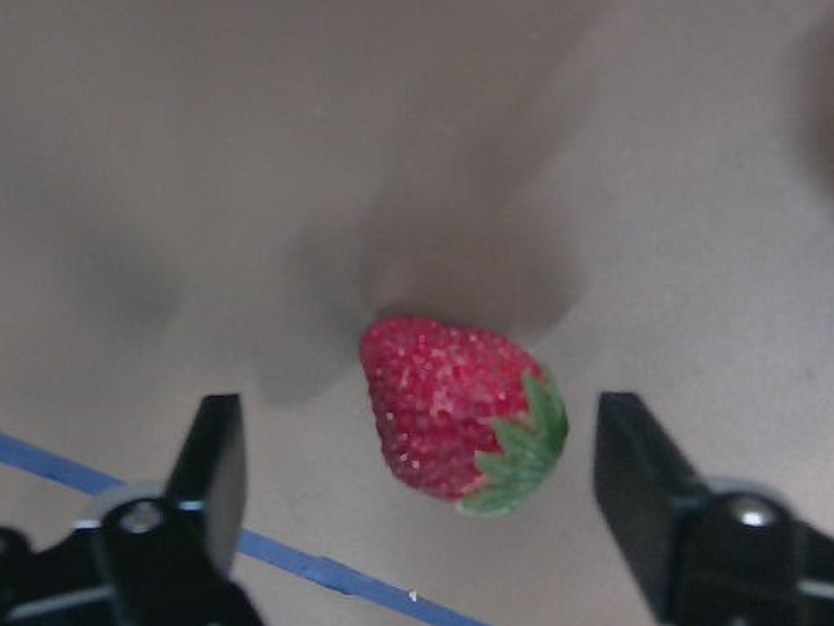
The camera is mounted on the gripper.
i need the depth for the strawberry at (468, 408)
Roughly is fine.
Around 14 cm.
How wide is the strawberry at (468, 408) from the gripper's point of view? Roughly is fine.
Around 4 cm.
